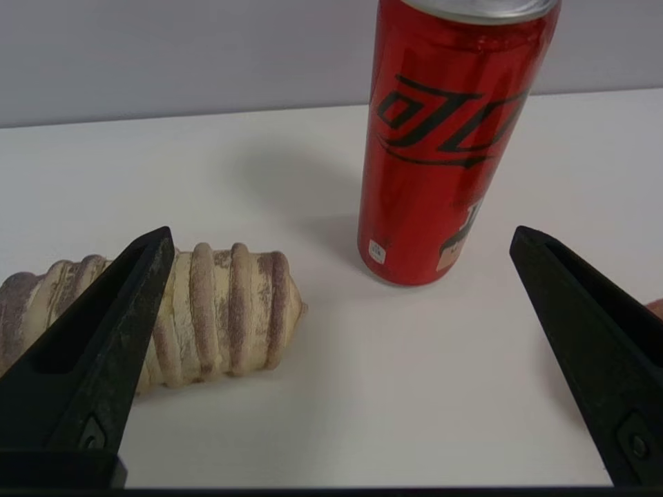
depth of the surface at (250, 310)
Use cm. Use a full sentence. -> The camera sees the surface at (250, 310) at a depth of 20.2 cm.
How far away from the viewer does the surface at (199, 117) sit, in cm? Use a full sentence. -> The distance from the camera to the surface at (199, 117) is 33.9 cm.
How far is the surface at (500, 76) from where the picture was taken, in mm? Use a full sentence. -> From where the picture was taken, the surface at (500, 76) is about 147 mm away.
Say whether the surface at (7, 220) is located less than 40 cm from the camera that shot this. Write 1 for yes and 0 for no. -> 1
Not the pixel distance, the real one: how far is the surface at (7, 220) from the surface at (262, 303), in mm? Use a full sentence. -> The direct distance between the surface at (7, 220) and the surface at (262, 303) works out to 196 mm.
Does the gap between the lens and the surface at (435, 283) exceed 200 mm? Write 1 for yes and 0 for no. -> 1
